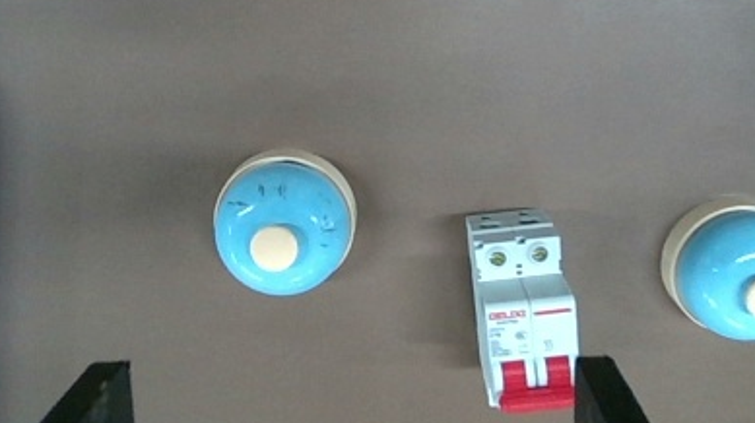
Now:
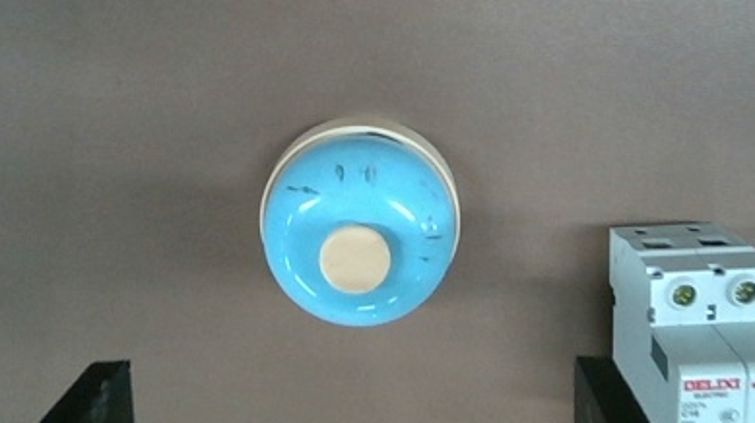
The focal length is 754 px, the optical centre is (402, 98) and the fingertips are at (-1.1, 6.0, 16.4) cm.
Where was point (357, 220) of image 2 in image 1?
[274, 222]
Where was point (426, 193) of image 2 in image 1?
[321, 200]
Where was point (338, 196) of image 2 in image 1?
[261, 207]
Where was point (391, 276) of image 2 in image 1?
[299, 259]
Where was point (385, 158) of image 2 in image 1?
[293, 178]
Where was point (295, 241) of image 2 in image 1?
[235, 238]
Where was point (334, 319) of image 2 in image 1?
[265, 290]
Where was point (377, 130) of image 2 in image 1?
[290, 158]
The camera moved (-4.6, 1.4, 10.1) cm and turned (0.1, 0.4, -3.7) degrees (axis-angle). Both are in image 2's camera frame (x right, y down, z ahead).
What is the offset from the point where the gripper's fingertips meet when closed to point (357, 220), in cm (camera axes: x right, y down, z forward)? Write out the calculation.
In image 1: (274, 222)
Lens distortion: small
Corrected for the turn = (274, 222) rotated by (-0.1, -0.4, 3.7) degrees = (261, 215)
Disparity in x = 261 - 357 = -96 px
Pixels from centre = 261 - 402 = -141 px
Depth = (focal length * move right - pixels from centre * move ahead) / disparity = (754 * (-4.6) - (-141) * 10.1) / (-96) = (-3468.4 - (-1424.1)) / (-96) = -2044.3 / (-96) = 21.3 cm
Right of the camera = (x - centre x) * depth / focal length = (357 - 402) * 21.3 / 754 = -1.3 cm
Down from the camera = (y - centre y) * depth / focal length = (220 - 98) * 21.3 / 754 = 3.4 cm
From the fingertips = (right, down, depth) - fingertips = (-1.3, 3.4, 21.3) - (-1.1, 6.0, 16.4) = (-0.2, -2.6, 4.9) cm
Between the fingers? no
